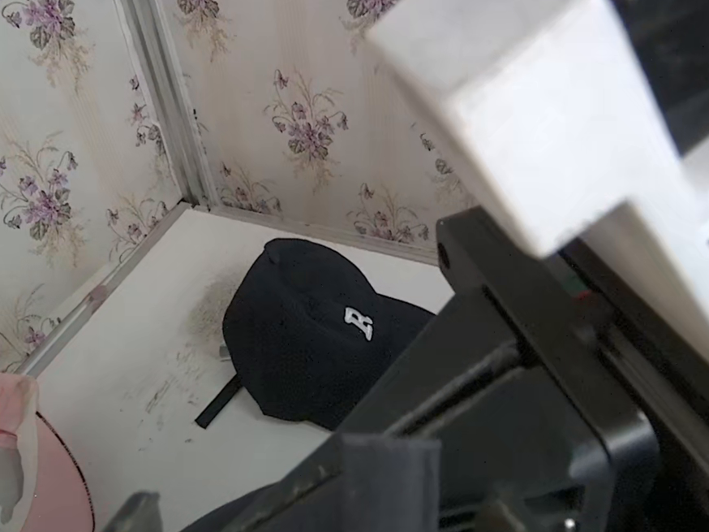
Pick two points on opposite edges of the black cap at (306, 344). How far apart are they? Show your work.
Real span ≈ 17.1 cm
Edge pixels: (263, 411), (357, 268)
Span in the image = √((357 - 263)² + (411 - 268)²) = 171 px
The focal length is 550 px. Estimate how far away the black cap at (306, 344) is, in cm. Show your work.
Distance from the camera = focal length · real span / span in the image = 550 · 17.1 / 171 = 55.0 cm
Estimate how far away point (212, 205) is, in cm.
90.5
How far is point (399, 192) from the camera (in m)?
0.750
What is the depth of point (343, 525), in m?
0.103
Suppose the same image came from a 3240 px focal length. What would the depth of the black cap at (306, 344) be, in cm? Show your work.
Distance from the camera = focal length · real span / span in the image = 3240 · 17.1 / 171 = 324.0 cm
